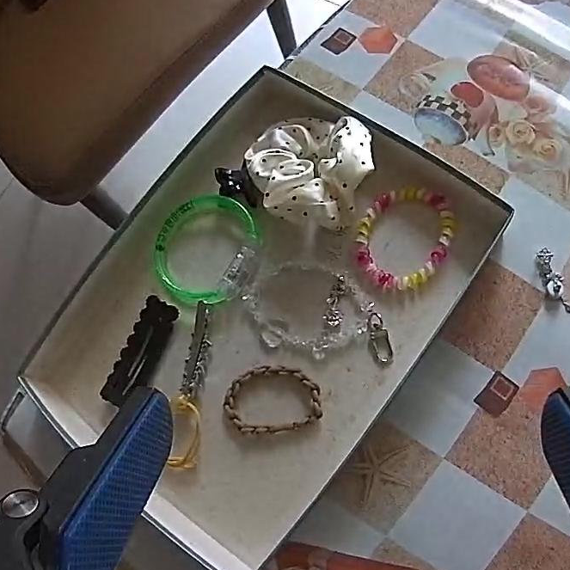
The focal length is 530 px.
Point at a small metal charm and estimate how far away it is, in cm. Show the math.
Pixel: (552, 282)
Edge pixels: (542, 248), (558, 302)
Apparent size = √((558 - 542)² + (302 - 248)²) = 56 px
Actual size ≈ 3.9 cm
Distance from the camera = focal length × actual size / apparent size = 530 × 3.9 / 56 = 36.9 cm
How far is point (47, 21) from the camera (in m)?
0.64
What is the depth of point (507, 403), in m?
0.33
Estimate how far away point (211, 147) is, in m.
0.38
